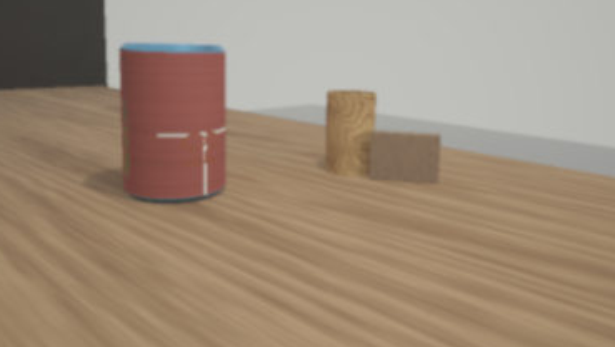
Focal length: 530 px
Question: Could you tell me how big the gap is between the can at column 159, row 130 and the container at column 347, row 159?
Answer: 0.095 meters

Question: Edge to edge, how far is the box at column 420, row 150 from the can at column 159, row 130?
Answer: 0.121 meters

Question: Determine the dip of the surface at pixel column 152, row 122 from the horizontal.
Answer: 90 degrees

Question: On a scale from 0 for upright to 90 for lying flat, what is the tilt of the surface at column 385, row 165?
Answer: 0 degrees

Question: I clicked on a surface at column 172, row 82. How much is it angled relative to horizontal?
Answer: 90 degrees

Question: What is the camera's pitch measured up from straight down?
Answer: 76 degrees

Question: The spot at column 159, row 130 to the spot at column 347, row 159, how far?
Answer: 0.165 meters

